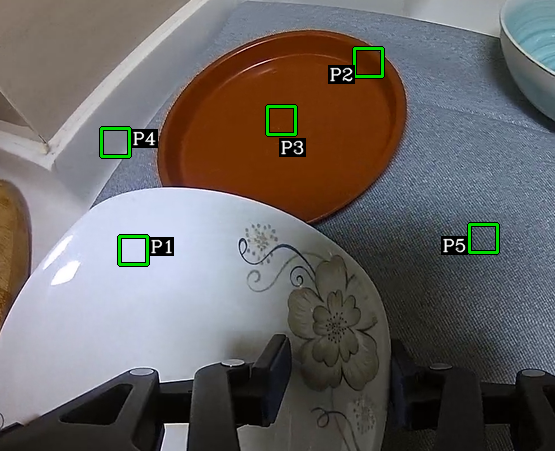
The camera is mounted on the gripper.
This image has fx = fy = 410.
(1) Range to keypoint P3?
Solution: About 10.0 in.
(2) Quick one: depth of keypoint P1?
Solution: It's about 7.8 in away.
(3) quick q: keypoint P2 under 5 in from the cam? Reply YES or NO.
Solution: NO
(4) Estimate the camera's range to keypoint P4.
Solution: I'd say 11.2 in.
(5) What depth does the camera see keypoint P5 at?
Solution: It's roughly 7.1 in from the lens.
